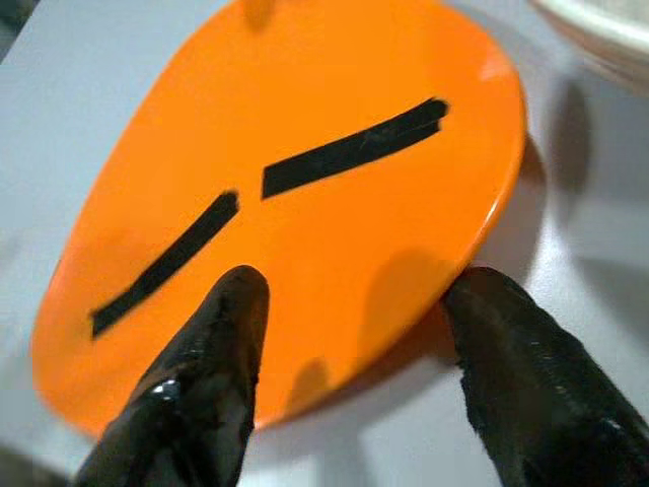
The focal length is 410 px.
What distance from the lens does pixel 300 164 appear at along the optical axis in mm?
163

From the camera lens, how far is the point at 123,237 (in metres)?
0.216

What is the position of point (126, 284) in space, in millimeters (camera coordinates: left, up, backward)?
(97, -21, -202)

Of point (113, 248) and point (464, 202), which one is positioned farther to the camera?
point (113, 248)

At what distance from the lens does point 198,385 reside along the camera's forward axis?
62mm

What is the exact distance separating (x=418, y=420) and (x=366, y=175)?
0.076 meters

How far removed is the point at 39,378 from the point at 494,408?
199mm

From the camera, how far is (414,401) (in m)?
0.114

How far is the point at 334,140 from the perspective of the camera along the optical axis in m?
0.158

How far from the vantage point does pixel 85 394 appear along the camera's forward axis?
0.567ft

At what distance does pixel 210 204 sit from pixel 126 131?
0.359 feet

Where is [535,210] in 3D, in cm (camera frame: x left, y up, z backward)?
(-6.1, 0.9, -11.9)

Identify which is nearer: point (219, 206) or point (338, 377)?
point (338, 377)

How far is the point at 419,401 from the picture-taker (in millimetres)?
113

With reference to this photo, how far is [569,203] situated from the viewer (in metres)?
0.115

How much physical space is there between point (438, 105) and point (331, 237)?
0.176ft

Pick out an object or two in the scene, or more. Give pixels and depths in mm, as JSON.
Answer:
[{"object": "plate", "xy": [336, 233], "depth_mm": 133}]
